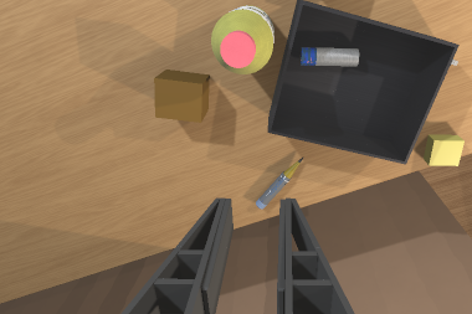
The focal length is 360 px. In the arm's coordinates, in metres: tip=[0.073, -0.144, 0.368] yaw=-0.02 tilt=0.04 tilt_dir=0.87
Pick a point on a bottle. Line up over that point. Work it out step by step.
Bottle: at (241, 42)
Going straight down, the gripper lands at: (272, 49)
Error right in the image: about -0.024 m
Error up in the image: about 0.028 m
Image right, in the arm's axes = (cos(yaw), sin(yaw)) = (cos(-0.02), sin(-0.02)) = (1.000, -0.020)
Image up, in the arm's axes = (-sin(yaw), cos(yaw)) = (0.020, 1.000)
Move = error right * image right + error up * image up = -0.024 * (1.000, -0.020) + 0.028 * (0.020, 1.000) = (-0.023, 0.028) m
Target = tip + move = (0.073, -0.144) + (-0.023, 0.028) = (0.050, -0.116) m
Distance to move = sqrt((-0.023)^2 + 0.028^2) = 0.036 m
Lined up before moving (within 0.02 m)? 0.036 >= 0.02, so no
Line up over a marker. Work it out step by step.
Marker: at (277, 185)
Going straight down, the gripper lands at: (272, 49)
Error right in the image: about 0.005 m
Error up in the image: about -0.186 m
Image right, in the arm's axes = (cos(yaw), sin(yaw)) = (cos(-0.02), sin(-0.02)) = (1.000, -0.020)
Image up, in the arm's axes = (-sin(yaw), cos(yaw)) = (0.020, 1.000)
Move = error right * image right + error up * image up = 0.005 * (1.000, -0.020) + (-0.186) * (0.020, 1.000) = (0.001, -0.186) m
Target = tip + move = (0.073, -0.144) + (0.001, -0.186) = (0.074, -0.330) m
Distance to move = sqrt(0.001^2 + (-0.186)^2) = 0.186 m
Lined up before moving (within 0.02 m)? 0.186 >= 0.02, so no
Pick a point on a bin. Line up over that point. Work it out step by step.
Bin: at (362, 93)
Going straight down, the gripper lands at: (272, 49)
Error right in the image: about 0.117 m
Error up in the image: about -0.056 m
Image right, in the arm's axes = (cos(yaw), sin(yaw)) = (cos(-0.02), sin(-0.02)) = (1.000, -0.020)
Image up, in the arm's axes = (-sin(yaw), cos(yaw)) = (0.020, 1.000)
Move = error right * image right + error up * image up = 0.117 * (1.000, -0.020) + (-0.056) * (0.020, 1.000) = (0.116, -0.058) m
Target = tip + move = (0.073, -0.144) + (0.116, -0.058) = (0.189, -0.202) m
Distance to move = sqrt(0.116^2 + (-0.058)^2) = 0.130 m
Lined up before moving (within 0.02 m)? 0.130 >= 0.02, so no
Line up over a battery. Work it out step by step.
Battery: at (329, 56)
Going straight down, the gripper lands at: (272, 49)
Error right in the image: about 0.069 m
Error up in the image: about -0.004 m
Image right, in the arm's axes = (cos(yaw), sin(yaw)) = (cos(-0.02), sin(-0.02)) = (1.000, -0.020)
Image up, in the arm's axes = (-sin(yaw), cos(yaw)) = (0.020, 1.000)
Move = error right * image right + error up * image up = 0.069 * (1.000, -0.020) + (-0.004) * (0.020, 1.000) = (0.069, -0.005) m
Target = tip + move = (0.073, -0.144) + (0.069, -0.005) = (0.142, -0.149) m
Distance to move = sqrt(0.069^2 + (-0.005)^2) = 0.069 m
Lined up before moving (within 0.02 m)? 0.069 >= 0.02, so no
